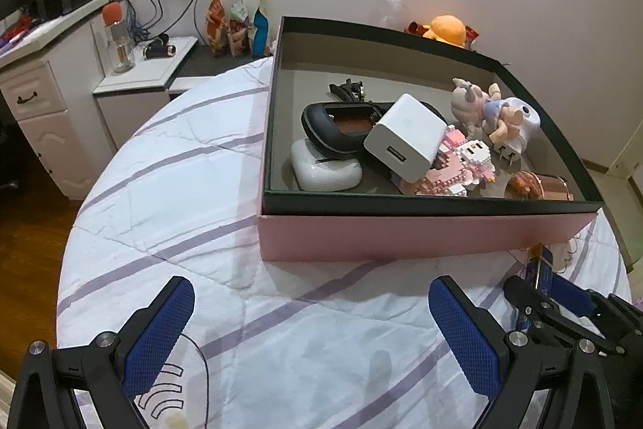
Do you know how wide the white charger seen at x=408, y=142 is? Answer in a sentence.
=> Width-wise, the white charger seen at x=408, y=142 comes in at 0.038 m.
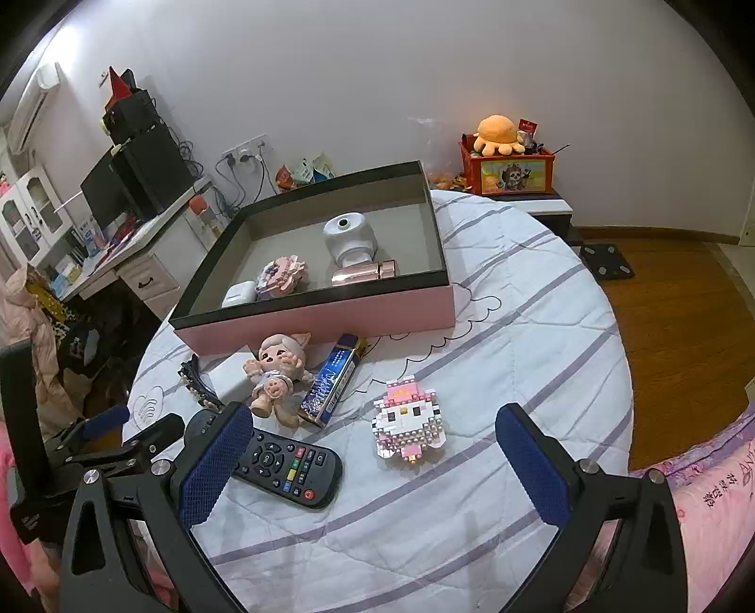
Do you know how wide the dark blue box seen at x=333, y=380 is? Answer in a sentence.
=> Width-wise, the dark blue box seen at x=333, y=380 comes in at 0.024 m.
